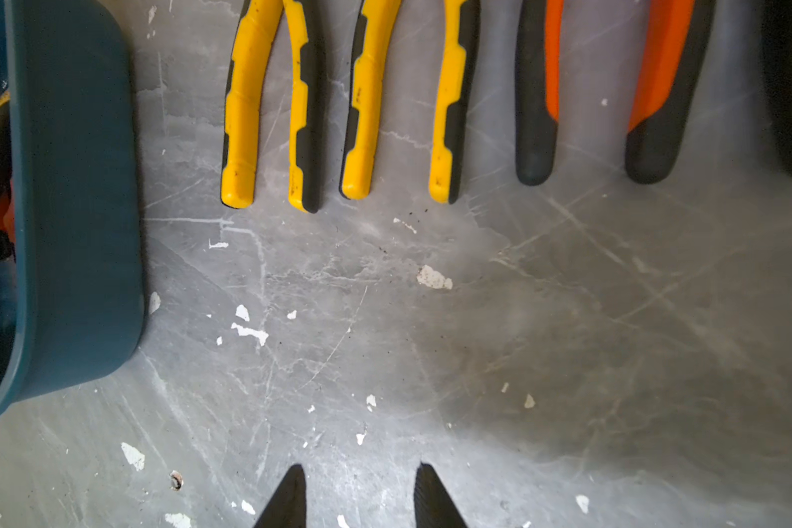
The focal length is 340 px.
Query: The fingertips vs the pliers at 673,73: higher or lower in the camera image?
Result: Lower
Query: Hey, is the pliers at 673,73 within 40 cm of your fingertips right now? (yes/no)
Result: Yes
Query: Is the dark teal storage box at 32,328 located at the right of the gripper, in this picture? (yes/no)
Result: No
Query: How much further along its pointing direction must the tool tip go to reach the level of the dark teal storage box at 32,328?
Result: About 56 mm
